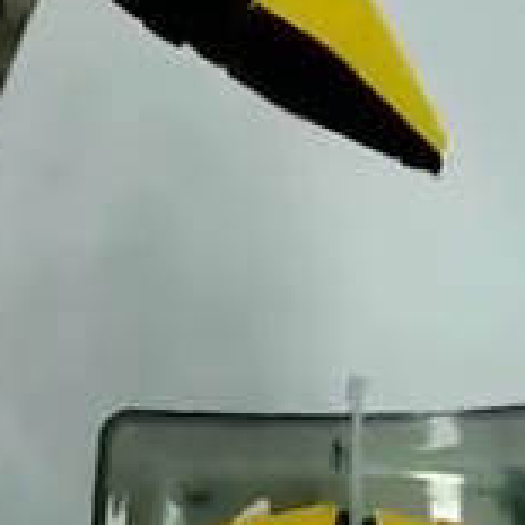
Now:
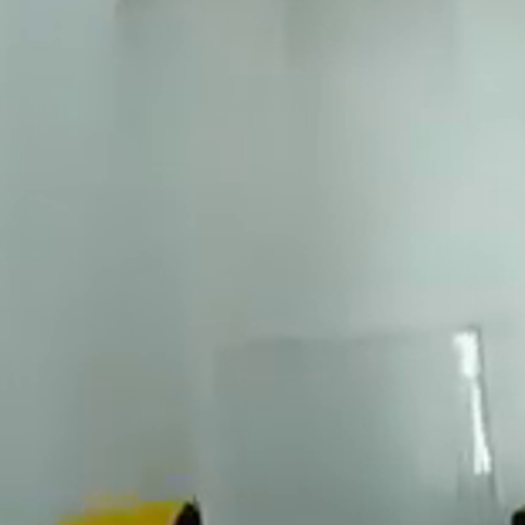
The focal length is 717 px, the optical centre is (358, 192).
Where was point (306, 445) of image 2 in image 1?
out of view
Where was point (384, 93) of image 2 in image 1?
out of view
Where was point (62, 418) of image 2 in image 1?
out of view
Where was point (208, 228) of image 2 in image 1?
out of view
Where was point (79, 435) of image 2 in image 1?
out of view
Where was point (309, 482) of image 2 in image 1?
out of view
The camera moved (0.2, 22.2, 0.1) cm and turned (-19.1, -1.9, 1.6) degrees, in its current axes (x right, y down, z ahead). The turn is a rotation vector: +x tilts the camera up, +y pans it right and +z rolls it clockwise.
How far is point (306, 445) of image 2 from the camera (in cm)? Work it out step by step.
In image 1: out of view, so can't triangulate
Depth ≈ 13.0 cm
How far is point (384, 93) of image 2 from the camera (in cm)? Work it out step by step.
In image 1: out of view, so can't triangulate
Depth ≈ 15.1 cm
